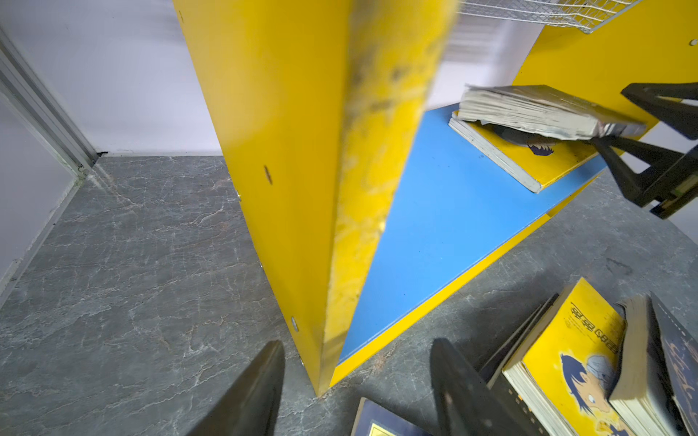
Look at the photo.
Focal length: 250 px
How far ahead along the tool axis is the yellow cartoon book at (561, 368) from the TCP? Use a full sentence. -> Ignoring sideways offset, the yellow cartoon book at (561, 368) is ahead of the fingertips along the gripper's pointing direction by 3.6 inches.
The yellow cartoon book at (561, 368) is the target. How far do I shift sideways and vertically to align? Use a full sentence. -> Lining the jaws up with the yellow cartoon book at (561, 368) requires a translation of 8.4 inches right and 6.0 inches down.
